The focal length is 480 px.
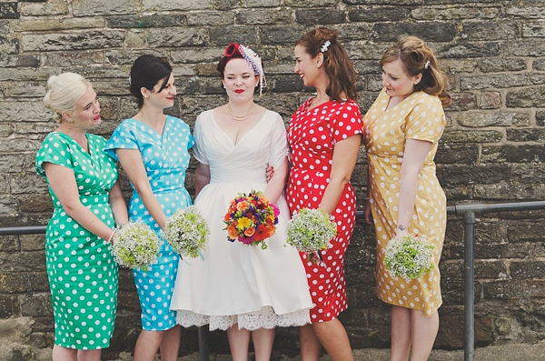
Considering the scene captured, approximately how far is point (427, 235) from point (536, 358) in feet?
5.96

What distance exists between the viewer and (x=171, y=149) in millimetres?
3041

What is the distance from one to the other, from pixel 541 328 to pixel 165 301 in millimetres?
2983

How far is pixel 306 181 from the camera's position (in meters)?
3.03

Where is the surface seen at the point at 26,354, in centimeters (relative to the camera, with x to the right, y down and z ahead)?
(-196, 138, 386)

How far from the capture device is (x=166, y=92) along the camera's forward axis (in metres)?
3.03

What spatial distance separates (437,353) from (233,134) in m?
2.45

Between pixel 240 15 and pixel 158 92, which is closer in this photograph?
pixel 158 92

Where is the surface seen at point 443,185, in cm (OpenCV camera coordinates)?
(134, 4, 380)

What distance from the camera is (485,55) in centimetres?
372

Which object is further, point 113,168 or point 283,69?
point 283,69

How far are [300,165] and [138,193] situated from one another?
3.35 ft

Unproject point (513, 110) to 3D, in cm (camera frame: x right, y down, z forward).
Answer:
(187, -54, 376)

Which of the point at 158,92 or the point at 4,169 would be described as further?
the point at 4,169

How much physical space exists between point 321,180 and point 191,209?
2.71 ft

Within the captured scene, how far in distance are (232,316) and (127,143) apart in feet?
4.05

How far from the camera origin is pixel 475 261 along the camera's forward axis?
3834mm

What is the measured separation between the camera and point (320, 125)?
296cm

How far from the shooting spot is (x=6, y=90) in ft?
12.3

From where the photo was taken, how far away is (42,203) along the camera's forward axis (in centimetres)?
381

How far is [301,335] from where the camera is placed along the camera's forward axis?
127 inches
